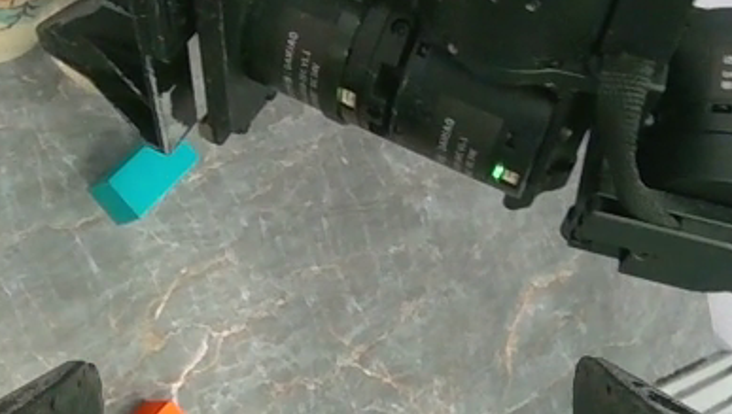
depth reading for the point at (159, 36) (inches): 10.2
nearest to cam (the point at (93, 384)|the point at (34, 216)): point at (93, 384)
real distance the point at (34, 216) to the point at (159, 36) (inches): 6.8
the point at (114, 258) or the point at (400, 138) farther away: point at (114, 258)
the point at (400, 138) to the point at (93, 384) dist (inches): 5.9
